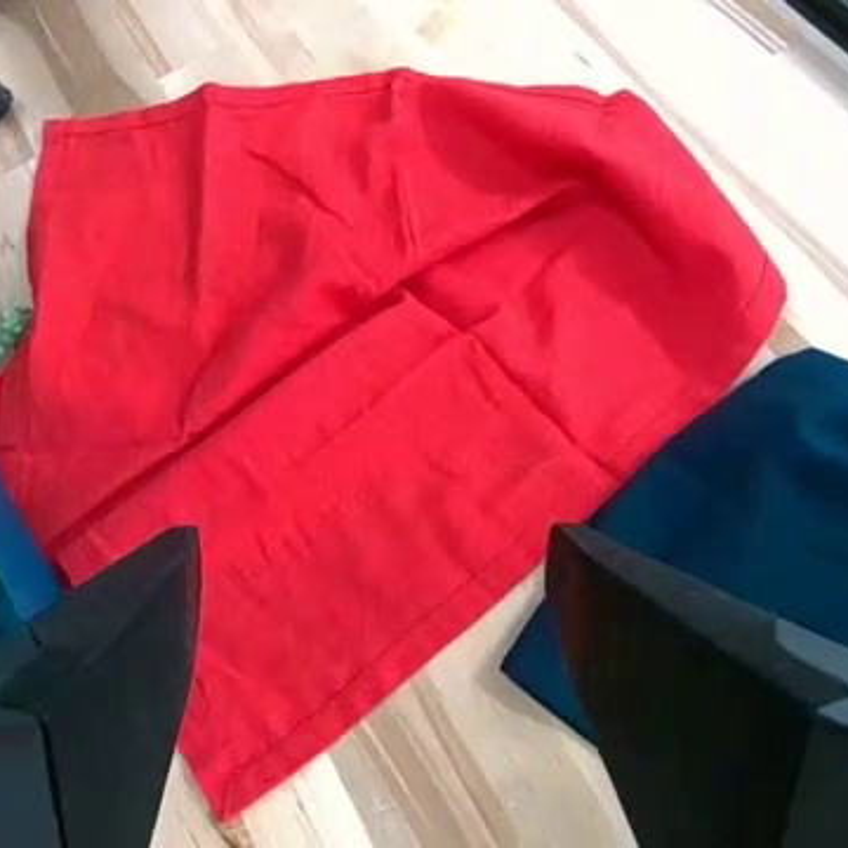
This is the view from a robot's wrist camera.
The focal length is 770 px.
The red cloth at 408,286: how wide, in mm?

377 mm

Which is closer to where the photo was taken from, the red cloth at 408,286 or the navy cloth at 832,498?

the navy cloth

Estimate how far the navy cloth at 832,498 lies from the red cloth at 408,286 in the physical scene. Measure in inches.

8.0 in

